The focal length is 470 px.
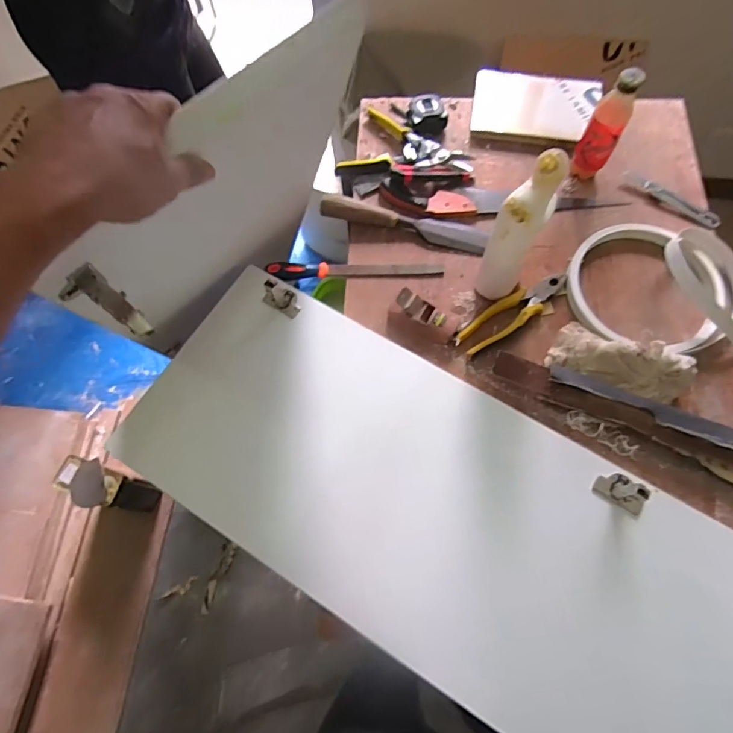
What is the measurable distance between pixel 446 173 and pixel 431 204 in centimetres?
7.2

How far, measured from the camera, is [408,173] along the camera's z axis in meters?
0.803

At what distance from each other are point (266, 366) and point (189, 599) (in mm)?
972

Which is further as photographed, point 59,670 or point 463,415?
point 59,670

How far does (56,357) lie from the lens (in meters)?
1.593

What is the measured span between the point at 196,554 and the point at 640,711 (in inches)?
45.11

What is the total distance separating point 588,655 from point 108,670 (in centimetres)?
128.0

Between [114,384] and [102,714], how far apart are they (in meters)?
0.922

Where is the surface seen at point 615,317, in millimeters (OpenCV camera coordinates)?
(388, -77, 738)

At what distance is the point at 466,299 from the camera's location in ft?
2.485

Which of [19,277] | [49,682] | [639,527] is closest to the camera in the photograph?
[19,277]

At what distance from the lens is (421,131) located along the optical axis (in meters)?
0.861

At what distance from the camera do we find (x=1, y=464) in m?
1.383

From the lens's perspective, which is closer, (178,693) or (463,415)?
(463,415)

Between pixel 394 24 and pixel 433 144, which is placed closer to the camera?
pixel 433 144

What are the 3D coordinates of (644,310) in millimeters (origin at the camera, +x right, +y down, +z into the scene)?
(435, -88, 740)

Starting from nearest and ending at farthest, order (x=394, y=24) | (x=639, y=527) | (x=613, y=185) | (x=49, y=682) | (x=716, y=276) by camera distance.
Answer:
(x=639, y=527)
(x=716, y=276)
(x=613, y=185)
(x=49, y=682)
(x=394, y=24)

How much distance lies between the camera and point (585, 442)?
67.2 cm

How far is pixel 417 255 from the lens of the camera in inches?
31.27

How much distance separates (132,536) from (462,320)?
1170 mm

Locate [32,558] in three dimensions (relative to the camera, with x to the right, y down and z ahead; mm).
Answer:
(-941, 542, 1336)

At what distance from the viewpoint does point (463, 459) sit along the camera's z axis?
650 millimetres

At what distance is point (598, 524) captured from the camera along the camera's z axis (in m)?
0.620
